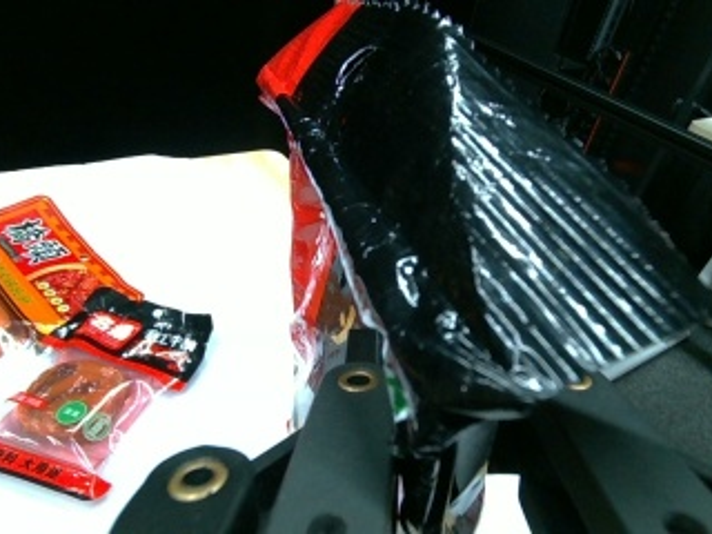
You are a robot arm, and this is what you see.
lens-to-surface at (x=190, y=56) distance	46 inches.
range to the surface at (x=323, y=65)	4 inches.
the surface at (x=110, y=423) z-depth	13 inches.
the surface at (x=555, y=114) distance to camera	67 inches.
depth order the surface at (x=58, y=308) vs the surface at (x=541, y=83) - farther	The surface at (x=541, y=83).
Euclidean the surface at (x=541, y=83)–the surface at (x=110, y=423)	42 inches.
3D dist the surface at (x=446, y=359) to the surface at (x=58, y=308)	17 inches.
